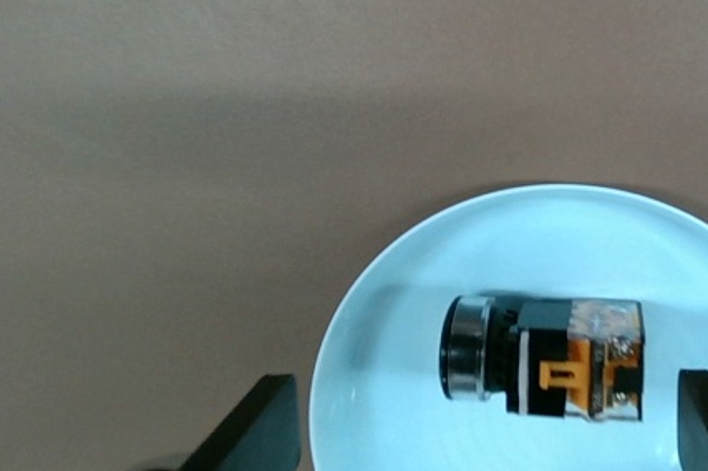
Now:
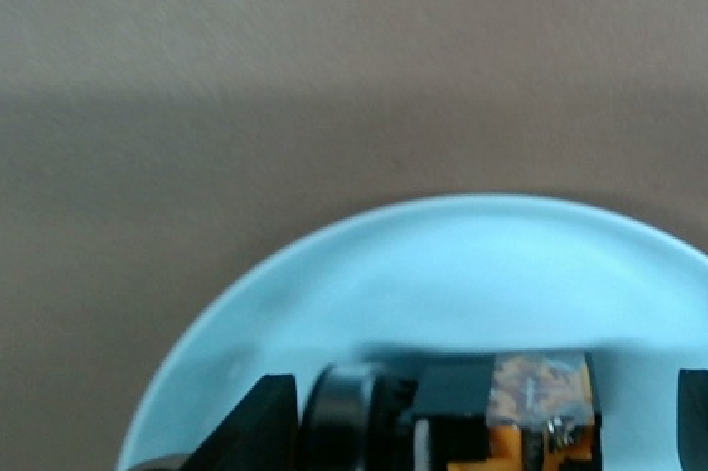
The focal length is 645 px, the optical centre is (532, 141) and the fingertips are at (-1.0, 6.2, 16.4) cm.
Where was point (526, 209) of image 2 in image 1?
[601, 197]
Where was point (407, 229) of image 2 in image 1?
[514, 206]
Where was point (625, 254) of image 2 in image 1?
[671, 234]
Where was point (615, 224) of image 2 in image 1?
[665, 212]
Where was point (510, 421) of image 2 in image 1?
[583, 336]
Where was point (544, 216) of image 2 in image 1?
[614, 202]
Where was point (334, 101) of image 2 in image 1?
[465, 112]
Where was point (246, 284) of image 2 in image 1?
[407, 238]
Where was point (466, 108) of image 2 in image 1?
[560, 122]
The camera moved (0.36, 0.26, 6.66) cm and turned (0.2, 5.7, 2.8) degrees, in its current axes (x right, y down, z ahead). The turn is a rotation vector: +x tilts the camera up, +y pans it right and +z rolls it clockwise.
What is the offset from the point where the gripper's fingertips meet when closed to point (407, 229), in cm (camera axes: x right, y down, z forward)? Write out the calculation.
Same point in image 1: (514, 206)
Lens distortion: small
Without the rotation = (514, 206) rotated by (-0.2, -5.7, -2.8) degrees = (453, 211)
Shift in x = 453 − 407 = 46 px
Pixels from centre = 453 − 532 = -79 px
Depth = (focal length × move right − pixels from centre × move ahead) ÷ shift = (645 × 0.36 − (-79) × 6.66) ÷ 46 = (232.2 − (-526.14)) ÷ 46 = 758.34 ÷ 46 = 16.5 cm
Right of the camera = (x − centre x) × depth ÷ focal length = (407 − 532) × 16.5 ÷ 645 = -3.2 cm
Down from the camera = (y − centre y) × depth ÷ focal length = (229 − 141) × 16.5 ÷ 645 = 2.3 cm
From the fingertips = (right, down, depth) − fingertips = (-3.2, 2.3, 16.5) − (-1.0, 6.2, 16.4) = (-2.2, -3.9, 0.1) cm
Would the fingertips close on that exact spot? no
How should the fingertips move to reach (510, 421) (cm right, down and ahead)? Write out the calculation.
Same point in image 1: (583, 336)
Lens distortion: small
Without the rotation = (583, 336) rotated by (-0.2, -5.7, -2.8) degrees = (528, 337)
Shift in y = 337 − 421 = -84 px
Pixels from centre = 337 − 141 = 196 px
Depth = (focal length × move down − pixels from centre × move ahead) ÷ shift = (645 × 0.26 − 196 × 6.66) ÷ (-84) = (167.7 − 1305.36) ÷ (-84) = -1137.66 ÷ (-84) = 13.5 cm
Right of the camera = (x − centre x) × depth ÷ focal length = (510 − 532) × 13.5 ÷ 645 = -0.5 cm
Down from the camera = (y − centre y) × depth ÷ focal length = (421 − 141) × 13.5 ÷ 645 = 5.9 cm
From the fingertips = (right, down, depth) − fingertips = (-0.5, 5.9, 13.5) − (-1.0, 6.2, 16.4) = (0.5, -0.3, -2.9) cm
Would the fingertips close on that exact spot? maybe
